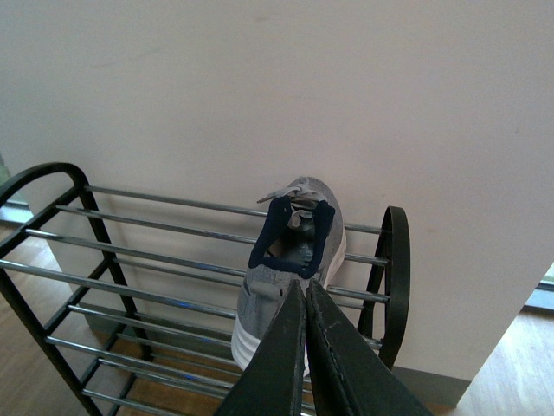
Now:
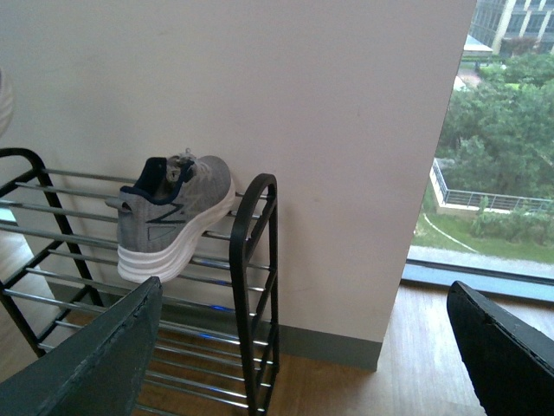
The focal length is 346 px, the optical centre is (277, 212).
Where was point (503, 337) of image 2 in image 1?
on the gripper
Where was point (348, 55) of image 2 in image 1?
[361, 45]
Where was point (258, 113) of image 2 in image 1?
[253, 113]
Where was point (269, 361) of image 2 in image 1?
hidden
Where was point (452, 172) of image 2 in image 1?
hidden
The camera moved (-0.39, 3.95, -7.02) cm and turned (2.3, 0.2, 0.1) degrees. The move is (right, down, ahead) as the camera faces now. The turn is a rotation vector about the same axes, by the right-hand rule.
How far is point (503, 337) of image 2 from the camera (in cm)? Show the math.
Same point in image 1: it moves with the camera, so can't triangulate
Depth by eye ≈ 7.7 cm
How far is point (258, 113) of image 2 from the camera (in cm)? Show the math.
Same point in image 1: (253, 113)
Lens distortion: small
With the camera's turn undone = (253, 113) rotated by (-2.3, -0.2, -0.1) degrees = (252, 128)
Shift in y = 128 - 113 = 15 px
Pixels from centre = 128 - 212 = -84 px
Depth = (focal length * move down - pixels from centre * move ahead) / shift = (346 * 3.95 - (-84) * (-7.02)) / 15 = (1366.7 - 589.68) / 15 = 777.02 / 15 = 51.8 cm
